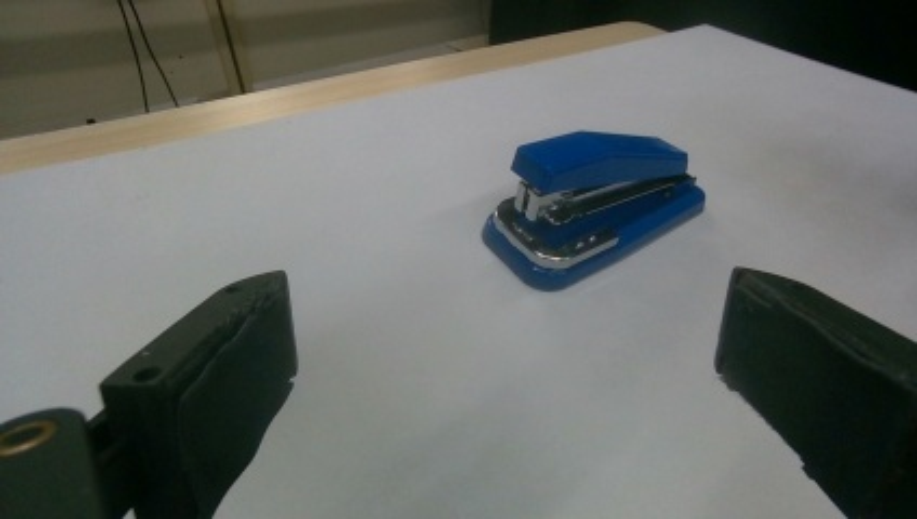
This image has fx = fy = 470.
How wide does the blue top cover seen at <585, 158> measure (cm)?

2.6 cm

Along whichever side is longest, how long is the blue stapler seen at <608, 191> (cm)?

11.1 cm

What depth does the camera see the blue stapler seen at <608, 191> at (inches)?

9.5 in

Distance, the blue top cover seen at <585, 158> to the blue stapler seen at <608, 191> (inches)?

1.6 in

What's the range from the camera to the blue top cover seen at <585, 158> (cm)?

20.9 cm

